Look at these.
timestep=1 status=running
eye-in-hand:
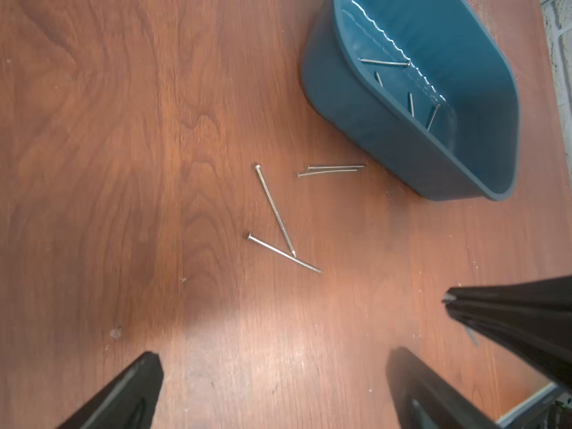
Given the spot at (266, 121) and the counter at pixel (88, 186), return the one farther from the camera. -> The spot at (266, 121).
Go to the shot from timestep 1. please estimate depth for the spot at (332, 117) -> Around 21.6 centimetres.
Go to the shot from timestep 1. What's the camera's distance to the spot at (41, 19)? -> Around 13.6 centimetres.
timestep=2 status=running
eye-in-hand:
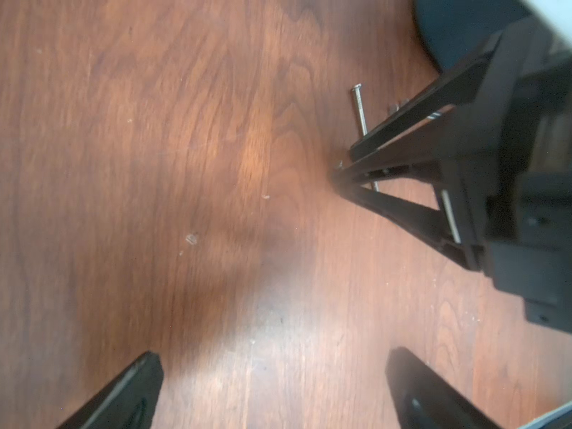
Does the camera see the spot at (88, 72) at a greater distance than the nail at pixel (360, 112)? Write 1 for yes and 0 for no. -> 0
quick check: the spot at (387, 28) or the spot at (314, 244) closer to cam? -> The spot at (314, 244).
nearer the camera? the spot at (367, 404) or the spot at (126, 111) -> The spot at (126, 111).
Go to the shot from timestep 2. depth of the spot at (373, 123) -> Around 17.2 centimetres.
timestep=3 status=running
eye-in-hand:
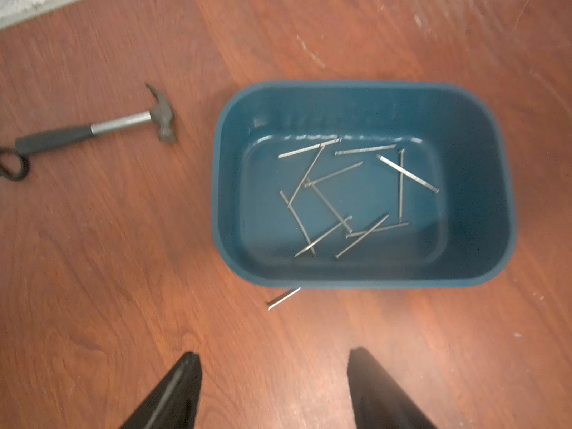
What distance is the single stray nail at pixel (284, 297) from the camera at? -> Around 24.4 centimetres.
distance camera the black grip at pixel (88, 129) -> Around 25.6 centimetres.
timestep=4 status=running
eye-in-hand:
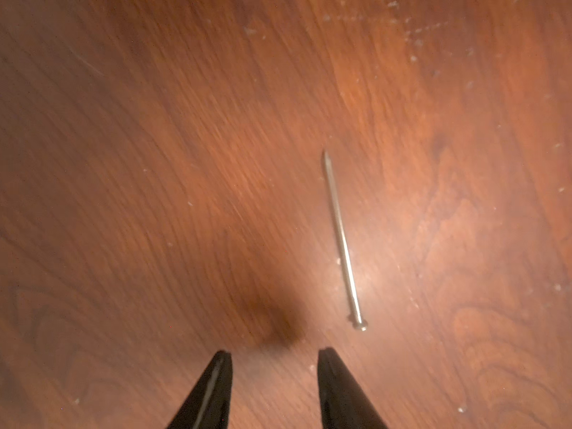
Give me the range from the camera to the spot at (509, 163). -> Around 11.0 centimetres.
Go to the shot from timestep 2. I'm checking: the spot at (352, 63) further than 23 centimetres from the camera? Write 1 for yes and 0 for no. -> 0
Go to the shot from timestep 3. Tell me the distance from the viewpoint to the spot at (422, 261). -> Around 25.2 centimetres.
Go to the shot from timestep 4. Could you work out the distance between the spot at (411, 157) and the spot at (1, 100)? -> Around 17.1 centimetres.
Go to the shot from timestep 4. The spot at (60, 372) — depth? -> Around 10.9 centimetres.
